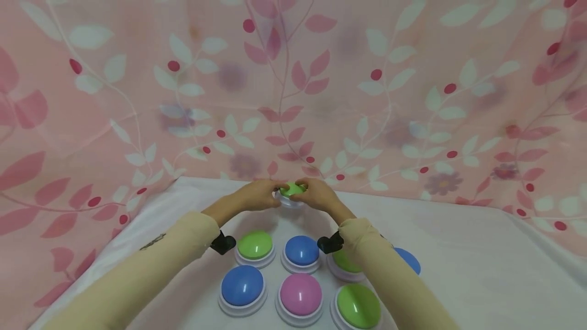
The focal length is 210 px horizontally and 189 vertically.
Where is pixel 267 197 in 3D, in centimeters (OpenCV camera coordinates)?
(-5.6, 7.2, 42.5)

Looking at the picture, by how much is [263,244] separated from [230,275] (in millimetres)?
97

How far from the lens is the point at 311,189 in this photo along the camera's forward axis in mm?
465

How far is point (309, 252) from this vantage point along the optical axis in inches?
17.86

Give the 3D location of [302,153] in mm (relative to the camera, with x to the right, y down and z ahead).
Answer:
(20, -38, 596)

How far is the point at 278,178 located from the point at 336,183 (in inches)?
7.08

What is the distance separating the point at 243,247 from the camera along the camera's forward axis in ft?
1.51

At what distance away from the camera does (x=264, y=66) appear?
0.47 meters

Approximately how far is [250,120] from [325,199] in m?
0.29

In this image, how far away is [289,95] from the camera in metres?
0.50

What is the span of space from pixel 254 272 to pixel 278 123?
14.58 inches

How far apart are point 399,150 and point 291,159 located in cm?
29.2

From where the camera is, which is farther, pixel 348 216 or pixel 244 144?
pixel 244 144

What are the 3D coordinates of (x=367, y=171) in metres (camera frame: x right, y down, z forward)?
(0.209, 0.019, 0.621)

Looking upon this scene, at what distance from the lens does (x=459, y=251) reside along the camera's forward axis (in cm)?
50.5

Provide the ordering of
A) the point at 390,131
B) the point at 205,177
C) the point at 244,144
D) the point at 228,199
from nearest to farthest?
the point at 228,199
the point at 390,131
the point at 244,144
the point at 205,177

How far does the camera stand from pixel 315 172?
2.077 ft

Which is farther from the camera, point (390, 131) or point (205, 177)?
point (205, 177)

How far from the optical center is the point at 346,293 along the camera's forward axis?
0.37 m

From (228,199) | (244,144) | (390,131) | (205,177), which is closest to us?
(228,199)

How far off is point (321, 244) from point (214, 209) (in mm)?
206

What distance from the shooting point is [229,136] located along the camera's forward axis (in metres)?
0.59
